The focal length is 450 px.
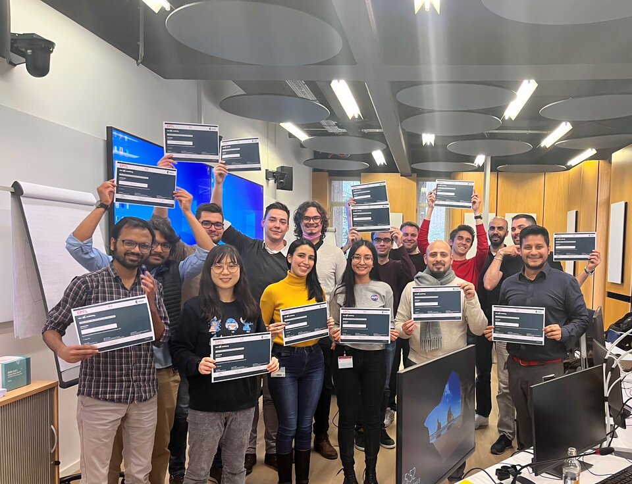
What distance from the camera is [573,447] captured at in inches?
62.9

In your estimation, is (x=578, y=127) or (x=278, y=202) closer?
(x=278, y=202)

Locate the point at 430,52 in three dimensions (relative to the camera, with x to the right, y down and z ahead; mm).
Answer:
(896, -1485, 3500)

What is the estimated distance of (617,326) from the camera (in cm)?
398

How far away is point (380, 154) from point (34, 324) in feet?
20.6

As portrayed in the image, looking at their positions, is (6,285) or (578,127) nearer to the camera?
(6,285)

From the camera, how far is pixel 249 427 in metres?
2.26

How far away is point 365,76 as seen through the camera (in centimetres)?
384

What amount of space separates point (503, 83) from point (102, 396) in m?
5.05

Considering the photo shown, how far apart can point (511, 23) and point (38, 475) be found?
4069 mm

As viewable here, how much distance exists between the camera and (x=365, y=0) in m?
2.53

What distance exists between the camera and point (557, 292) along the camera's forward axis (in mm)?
2758

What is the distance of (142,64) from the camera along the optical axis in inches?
146

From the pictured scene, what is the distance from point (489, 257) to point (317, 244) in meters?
1.57

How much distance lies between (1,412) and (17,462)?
28 centimetres

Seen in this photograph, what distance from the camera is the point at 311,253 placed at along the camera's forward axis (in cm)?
261

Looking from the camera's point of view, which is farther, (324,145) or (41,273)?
(324,145)

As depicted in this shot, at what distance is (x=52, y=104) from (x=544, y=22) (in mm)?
2911

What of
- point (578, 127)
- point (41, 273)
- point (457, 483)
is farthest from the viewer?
point (578, 127)

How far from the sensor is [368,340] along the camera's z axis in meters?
2.50

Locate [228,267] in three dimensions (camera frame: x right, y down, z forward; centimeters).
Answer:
(-43, 13, 222)

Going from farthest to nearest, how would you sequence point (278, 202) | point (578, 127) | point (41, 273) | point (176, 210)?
point (578, 127) > point (176, 210) > point (278, 202) > point (41, 273)

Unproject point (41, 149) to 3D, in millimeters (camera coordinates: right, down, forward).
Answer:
(-1671, -564, 2719)
